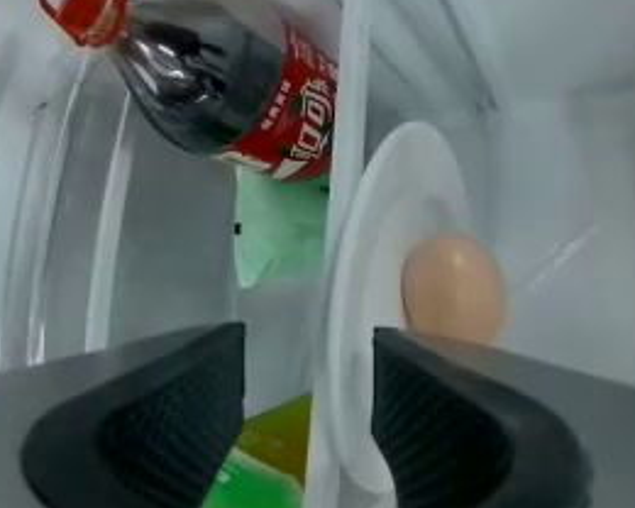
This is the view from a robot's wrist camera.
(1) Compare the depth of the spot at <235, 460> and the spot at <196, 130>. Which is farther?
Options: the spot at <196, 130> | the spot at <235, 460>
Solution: the spot at <235, 460>
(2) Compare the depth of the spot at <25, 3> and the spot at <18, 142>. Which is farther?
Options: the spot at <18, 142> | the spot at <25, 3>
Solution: the spot at <18, 142>
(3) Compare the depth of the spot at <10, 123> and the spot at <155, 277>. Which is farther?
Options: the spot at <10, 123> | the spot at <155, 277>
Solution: the spot at <155, 277>
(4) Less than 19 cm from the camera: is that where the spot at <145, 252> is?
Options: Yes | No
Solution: No
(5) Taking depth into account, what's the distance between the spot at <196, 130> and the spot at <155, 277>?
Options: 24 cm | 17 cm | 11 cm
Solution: 24 cm
